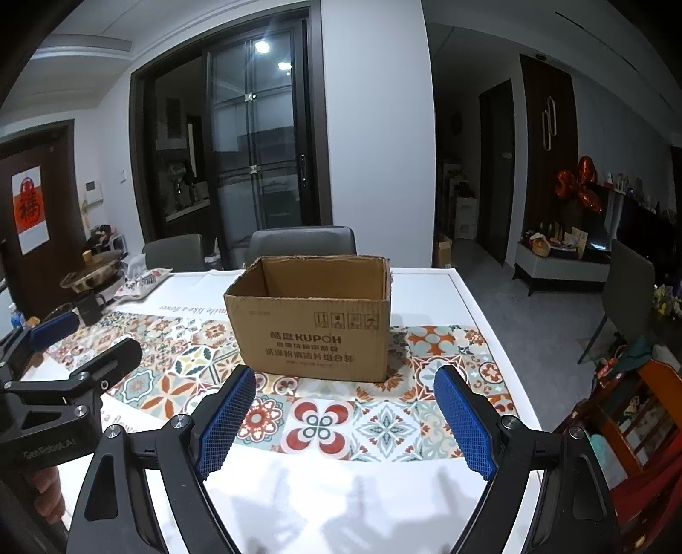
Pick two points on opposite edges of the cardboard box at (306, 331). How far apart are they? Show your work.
Physical size ≈ 20.4 cm
Opposite edges: (305, 376), (308, 256)
Size in the image = √((308 − 305)² + (376 − 256)²) = 120 px
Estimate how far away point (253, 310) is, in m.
0.346
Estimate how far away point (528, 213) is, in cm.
195.7
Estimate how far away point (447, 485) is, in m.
0.229
